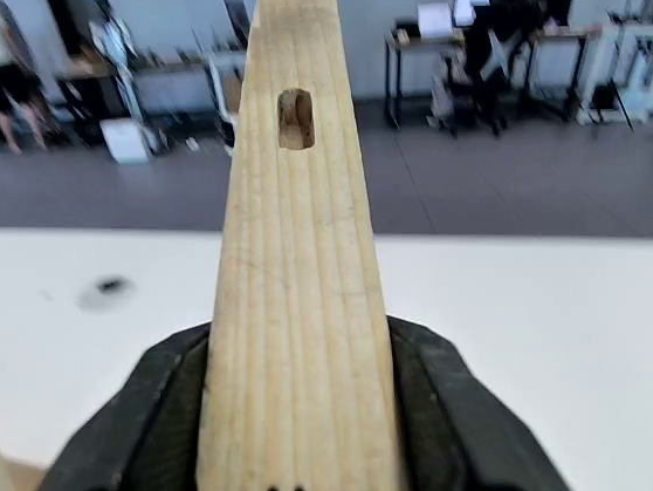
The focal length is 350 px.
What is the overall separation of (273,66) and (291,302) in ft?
0.29

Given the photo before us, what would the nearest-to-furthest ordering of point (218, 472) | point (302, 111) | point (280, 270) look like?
point (218, 472) < point (280, 270) < point (302, 111)

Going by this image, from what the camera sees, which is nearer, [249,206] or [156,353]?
[156,353]

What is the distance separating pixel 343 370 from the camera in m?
0.07

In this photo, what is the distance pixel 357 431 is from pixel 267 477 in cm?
1.9

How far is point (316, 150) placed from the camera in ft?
0.36

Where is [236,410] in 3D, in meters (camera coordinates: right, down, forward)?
(-0.018, 0.033, 0.068)

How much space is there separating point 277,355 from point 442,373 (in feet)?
0.11

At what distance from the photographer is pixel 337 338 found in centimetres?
7.6

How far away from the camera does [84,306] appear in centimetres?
30.2

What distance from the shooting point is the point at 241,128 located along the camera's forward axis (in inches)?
4.53

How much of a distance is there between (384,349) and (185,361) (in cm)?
4.1

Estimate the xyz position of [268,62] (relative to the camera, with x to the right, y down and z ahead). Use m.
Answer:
(-0.020, -0.062, 0.131)

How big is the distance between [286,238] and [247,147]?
0.04 meters

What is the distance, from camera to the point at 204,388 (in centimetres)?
7.0

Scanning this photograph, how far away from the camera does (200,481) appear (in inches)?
2.35

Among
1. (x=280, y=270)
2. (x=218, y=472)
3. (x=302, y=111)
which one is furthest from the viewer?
(x=302, y=111)

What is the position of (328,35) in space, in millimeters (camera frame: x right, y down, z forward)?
(0, -75, 139)

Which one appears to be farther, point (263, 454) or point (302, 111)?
point (302, 111)

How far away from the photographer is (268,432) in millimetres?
66

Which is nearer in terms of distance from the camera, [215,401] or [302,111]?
[215,401]

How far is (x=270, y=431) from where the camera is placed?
0.07 m
